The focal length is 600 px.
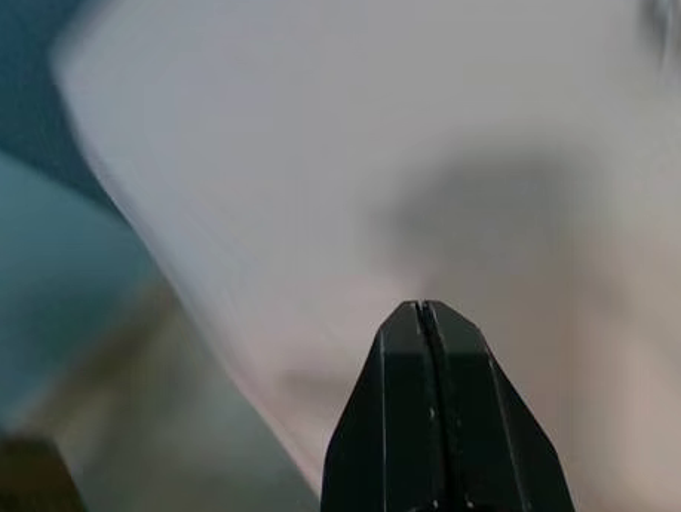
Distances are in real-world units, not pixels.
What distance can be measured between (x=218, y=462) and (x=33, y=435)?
23.8 cm

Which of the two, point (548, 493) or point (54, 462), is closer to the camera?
point (548, 493)

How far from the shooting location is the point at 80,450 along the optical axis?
2.533ft

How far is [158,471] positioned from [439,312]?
2.363 feet

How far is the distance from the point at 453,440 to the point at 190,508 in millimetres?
712

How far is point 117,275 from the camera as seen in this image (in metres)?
0.700

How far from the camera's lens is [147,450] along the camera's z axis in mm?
742

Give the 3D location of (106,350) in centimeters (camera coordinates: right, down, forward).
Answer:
(-28.2, 11.4, 74.0)

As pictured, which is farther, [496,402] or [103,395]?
[103,395]

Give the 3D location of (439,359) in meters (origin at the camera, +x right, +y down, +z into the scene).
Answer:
(0.014, 0.015, 0.084)

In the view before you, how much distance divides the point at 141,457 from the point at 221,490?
0.372 feet

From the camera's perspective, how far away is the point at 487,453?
0.237ft

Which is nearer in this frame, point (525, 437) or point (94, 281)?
point (525, 437)

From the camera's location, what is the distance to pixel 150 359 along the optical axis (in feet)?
2.526

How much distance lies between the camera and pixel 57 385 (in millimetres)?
733

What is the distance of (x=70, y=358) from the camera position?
726mm

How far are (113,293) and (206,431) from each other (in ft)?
0.640

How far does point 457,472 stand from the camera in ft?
0.230

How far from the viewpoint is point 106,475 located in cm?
75.0

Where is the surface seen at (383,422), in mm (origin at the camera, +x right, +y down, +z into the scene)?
(5, 21, 75)

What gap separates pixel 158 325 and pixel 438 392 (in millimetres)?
728
